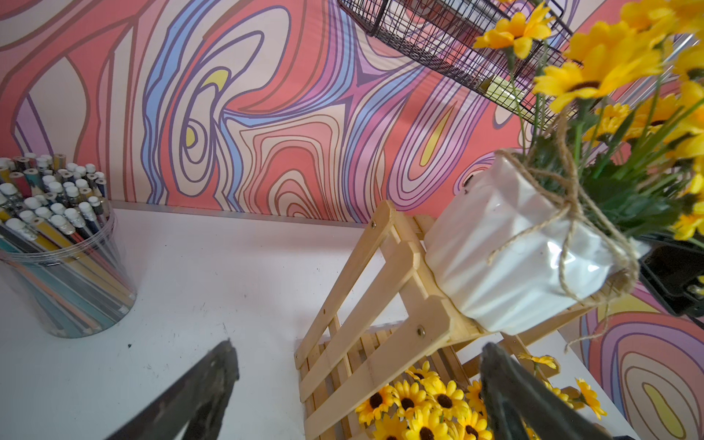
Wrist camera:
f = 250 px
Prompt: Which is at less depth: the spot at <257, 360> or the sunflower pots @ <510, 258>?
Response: sunflower pots @ <510, 258>

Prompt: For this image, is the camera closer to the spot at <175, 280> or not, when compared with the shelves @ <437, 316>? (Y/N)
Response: N

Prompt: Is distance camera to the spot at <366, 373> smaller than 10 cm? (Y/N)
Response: N

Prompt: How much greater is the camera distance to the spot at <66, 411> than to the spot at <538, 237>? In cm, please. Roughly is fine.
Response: 13

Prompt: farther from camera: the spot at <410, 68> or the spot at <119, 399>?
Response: spot at <410, 68>

